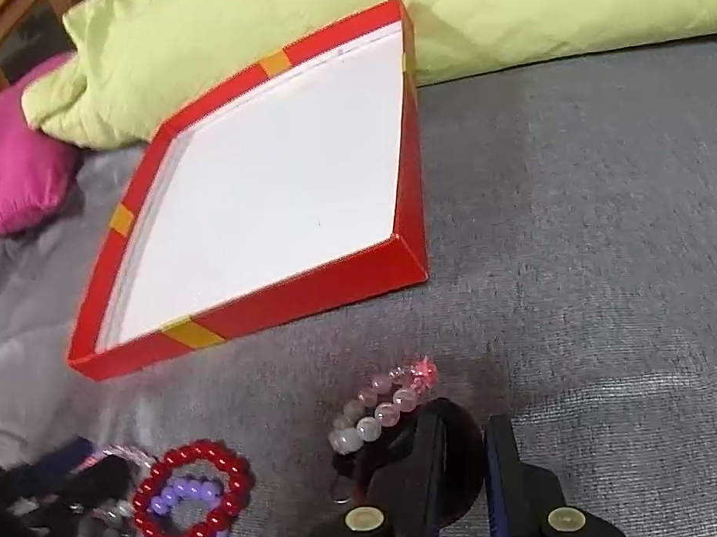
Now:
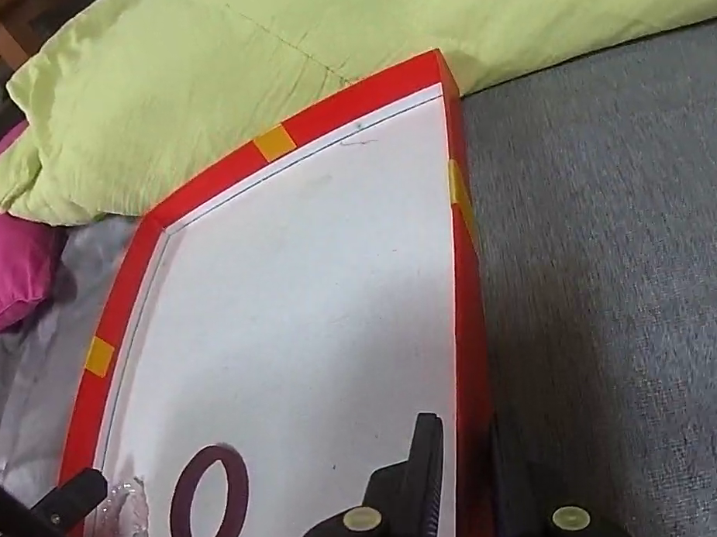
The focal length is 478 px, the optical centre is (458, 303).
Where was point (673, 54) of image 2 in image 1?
[588, 69]
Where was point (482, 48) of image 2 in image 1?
[452, 49]
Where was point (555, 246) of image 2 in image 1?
[464, 172]
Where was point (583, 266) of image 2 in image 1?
[478, 183]
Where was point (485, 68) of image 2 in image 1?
[450, 63]
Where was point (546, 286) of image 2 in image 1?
[452, 192]
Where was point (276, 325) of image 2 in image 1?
[268, 211]
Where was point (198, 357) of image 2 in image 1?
[202, 234]
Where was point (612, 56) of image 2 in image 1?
[544, 67]
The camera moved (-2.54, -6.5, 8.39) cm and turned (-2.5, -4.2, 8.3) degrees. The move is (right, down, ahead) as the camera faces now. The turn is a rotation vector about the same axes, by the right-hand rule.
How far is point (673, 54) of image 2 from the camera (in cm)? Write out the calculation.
In image 1: (588, 69)
Lens distortion: too large to triangulate
Estimated depth ≈ 21.6 cm
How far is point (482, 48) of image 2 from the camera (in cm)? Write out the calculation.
In image 1: (452, 49)
Lens distortion: too large to triangulate
Estimated depth ≈ 24.2 cm
